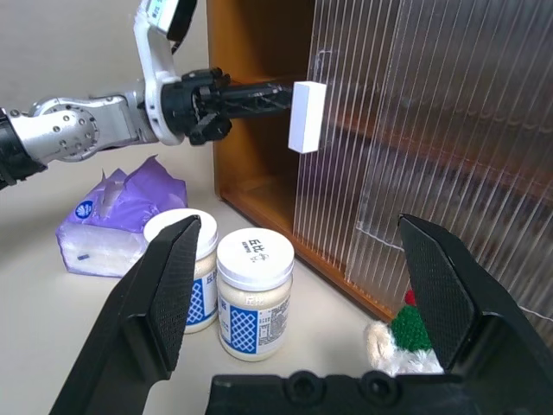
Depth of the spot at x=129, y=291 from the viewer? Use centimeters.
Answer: 7.2 centimeters, roughly.
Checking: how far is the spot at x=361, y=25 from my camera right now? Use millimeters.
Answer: 227 millimeters, roughly.
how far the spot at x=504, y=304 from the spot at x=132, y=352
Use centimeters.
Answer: The distance is about 7.5 centimeters.
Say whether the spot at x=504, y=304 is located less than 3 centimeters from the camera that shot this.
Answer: Nope.
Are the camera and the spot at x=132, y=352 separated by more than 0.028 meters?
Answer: Yep.
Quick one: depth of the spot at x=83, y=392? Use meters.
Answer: That's 0.057 meters.
